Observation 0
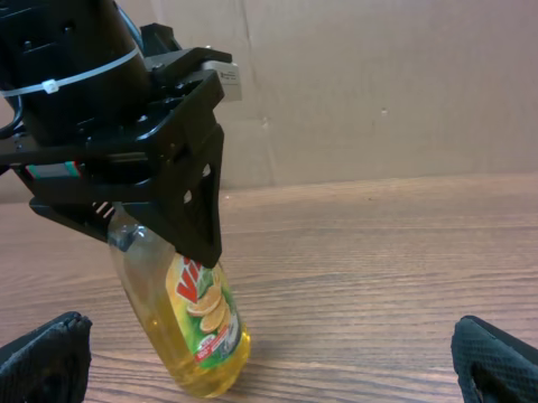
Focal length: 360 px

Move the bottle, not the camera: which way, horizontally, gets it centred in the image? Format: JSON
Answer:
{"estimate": "right"}
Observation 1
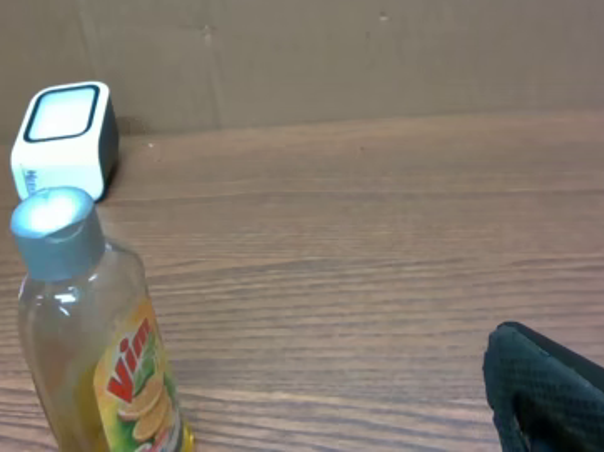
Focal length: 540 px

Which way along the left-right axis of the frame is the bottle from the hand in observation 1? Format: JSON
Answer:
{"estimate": "left"}
